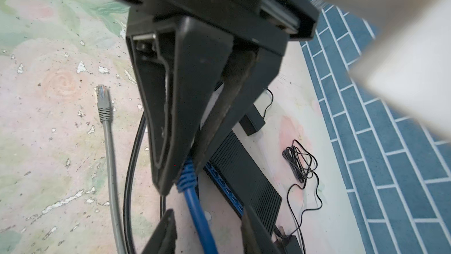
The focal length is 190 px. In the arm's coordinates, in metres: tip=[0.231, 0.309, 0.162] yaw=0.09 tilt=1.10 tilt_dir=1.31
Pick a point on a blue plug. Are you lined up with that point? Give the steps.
Blue plug: at (188, 174)
Where the gripper would land if lowered vertically: (124, 223)
Gap right in the image ≈ -0.012 m (measured in the arm's xy plane; from this camera angle, the point appears right of the landing spot)
Gap up in the image ≈ 0.016 m
Image right, in the arm's axes = (cos(yaw), sin(yaw)) = (cos(0.09), sin(0.09)) = (0.996, 0.090)
Image up, in the arm's axes = (-sin(yaw), cos(yaw)) = (-0.090, 0.996)
Move = gap right × image right + gap up × image up = -0.012 × (0.996, 0.090) + 0.016 × (-0.090, 0.996) = (-0.013, 0.015) m
New position = tip + move = (0.231, 0.309) + (-0.013, 0.015) = (0.218, 0.324) m
Length of the move = √((-0.013)² + 0.015²) = 0.01985 m
Lined up (within 0.02 m)? 0.01985 < 0.02, so yes
